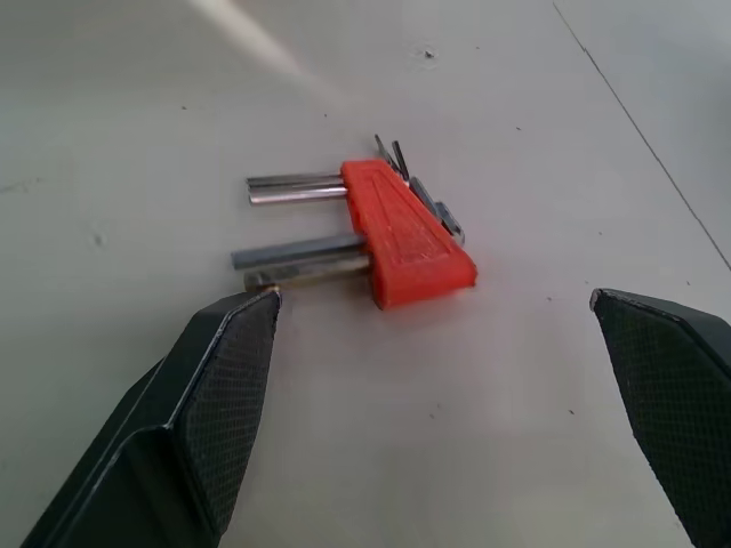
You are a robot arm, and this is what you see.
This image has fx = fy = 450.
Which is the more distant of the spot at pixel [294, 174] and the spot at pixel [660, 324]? spot at pixel [294, 174]
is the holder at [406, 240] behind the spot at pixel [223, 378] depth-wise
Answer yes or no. yes
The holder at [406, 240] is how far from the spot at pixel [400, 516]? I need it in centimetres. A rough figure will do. 6
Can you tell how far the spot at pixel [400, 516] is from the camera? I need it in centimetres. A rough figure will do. 9
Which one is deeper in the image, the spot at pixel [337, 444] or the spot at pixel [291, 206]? spot at pixel [291, 206]
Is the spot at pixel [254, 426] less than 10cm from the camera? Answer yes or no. yes
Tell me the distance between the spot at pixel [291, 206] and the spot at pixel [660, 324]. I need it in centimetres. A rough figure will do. 9
